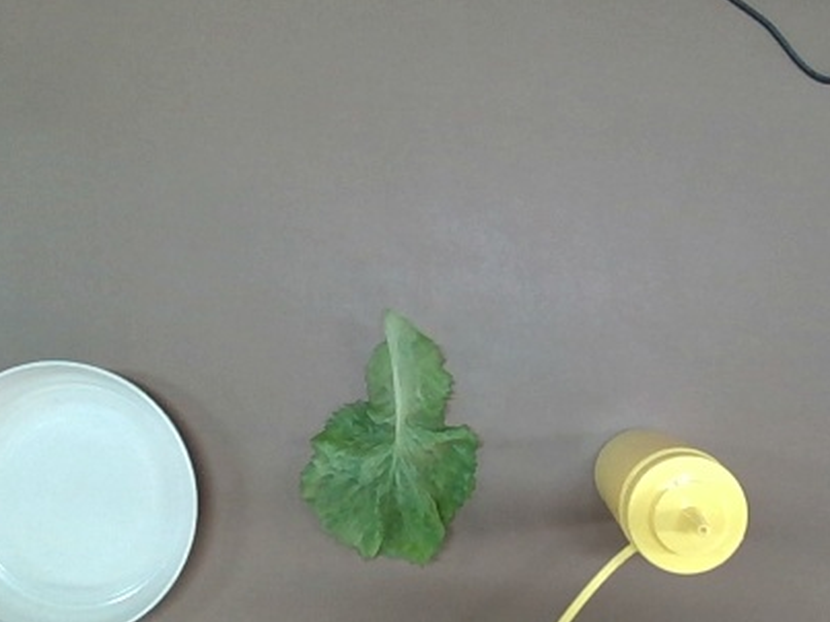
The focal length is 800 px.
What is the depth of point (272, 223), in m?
0.570
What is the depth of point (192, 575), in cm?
57.9
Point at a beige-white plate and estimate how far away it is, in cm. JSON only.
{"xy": [56, 497], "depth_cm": 57.3}
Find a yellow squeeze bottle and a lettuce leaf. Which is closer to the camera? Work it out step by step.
Yellow squeeze bottle: pixel (676, 505), depth ≈ 39.9 cm
Lettuce leaf: pixel (392, 464), depth ≈ 55.6 cm
Compare the depths: 39.9 < 55.6
Closer to the camera: yellow squeeze bottle
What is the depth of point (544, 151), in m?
0.562
